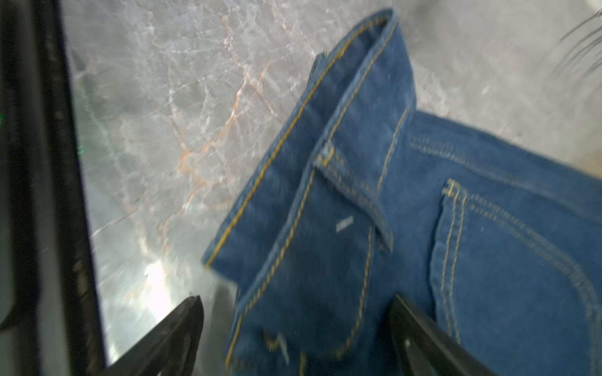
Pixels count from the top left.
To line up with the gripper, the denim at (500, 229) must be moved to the left in this image.
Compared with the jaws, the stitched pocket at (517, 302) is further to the right in the image.
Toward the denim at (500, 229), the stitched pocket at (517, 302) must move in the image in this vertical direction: up.
